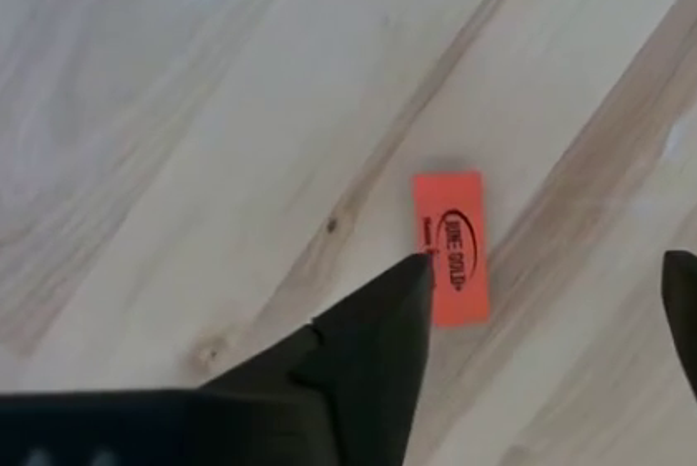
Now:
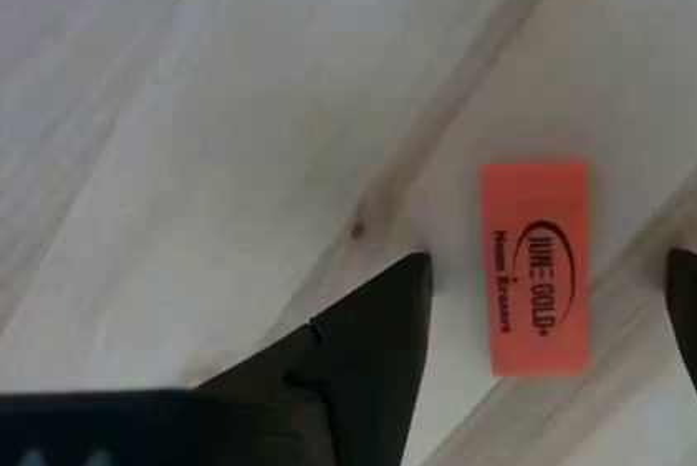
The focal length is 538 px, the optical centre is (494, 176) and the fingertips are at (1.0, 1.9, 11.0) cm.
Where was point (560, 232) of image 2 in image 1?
[465, 217]
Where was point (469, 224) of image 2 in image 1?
[407, 215]
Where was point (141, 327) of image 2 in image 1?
[165, 307]
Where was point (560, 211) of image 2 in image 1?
[464, 203]
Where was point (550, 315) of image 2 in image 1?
[461, 275]
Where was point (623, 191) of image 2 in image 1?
[504, 190]
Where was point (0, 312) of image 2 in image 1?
[56, 304]
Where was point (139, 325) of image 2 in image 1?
[164, 306]
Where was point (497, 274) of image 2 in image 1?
[426, 247]
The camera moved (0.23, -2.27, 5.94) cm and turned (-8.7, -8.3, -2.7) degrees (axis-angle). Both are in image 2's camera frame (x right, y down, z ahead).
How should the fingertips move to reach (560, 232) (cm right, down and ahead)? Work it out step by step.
Match in image 1: (465, 217)
Lens distortion: small
Corrected for the turn = (465, 217) rotated by (8.7, 8.3, 2.7) degrees = (543, 135)
Parallax in y = 135 − 232 = -97 px
Pixels from centre = 135 − 176 = -41 px
Depth = (focal length × move down − pixels from centre × move ahead) ÷ parallax = (538 × (-2.27) − (-41) × 5.94) ÷ (-97) = (-1221.26 − (-243.54)) ÷ (-97) = -977.72 ÷ (-97) = 10.1 cm
Right of the camera = (x − centre x) × depth ÷ focal length = (560 − 494) × 10.1 ÷ 538 = 1.2 cm
Down from the camera = (y − centre y) × depth ÷ focal length = (232 − 176) × 10.1 ÷ 538 = 1.1 cm
Offset = (right, down, depth) − fingertips = (1.2, 1.1, 10.1) − (1.0, 1.9, 11.0) = (0.2, -0.8, -0.9) cm
Between the fingers? maybe
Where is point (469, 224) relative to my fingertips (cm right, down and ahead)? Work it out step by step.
Match in image 1: (407, 215)
Lens distortion: small
Corrected for the turn = (407, 215) rotated by (8.7, 8.3, 2.7) degrees = (486, 131)
Parallax in y = 131 − 224 = -93 px
Pixels from centre = 131 − 176 = -45 px
Depth = (focal length × move down − pixels from centre × move ahead) ÷ parallax = (538 × (-2.27) − (-45) × 5.94) ÷ (-93) = (-1221.26 − (-267.3)) ÷ (-93) = -953.96 ÷ (-93) = 10.3 cm
Right of the camera = (x − centre x) × depth ÷ focal length = (469 − 494) × 10.3 ÷ 538 = -0.5 cm
Down from the camera = (y − centre y) × depth ÷ focal length = (224 − 176) × 10.3 ÷ 538 = 0.9 cm
Offset = (right, down, depth) − fingertips = (-0.5, 0.9, 10.3) − (1.0, 1.9, 11.0) = (-1.5, -1.0, -0.7) cm
Between the fingers? maybe
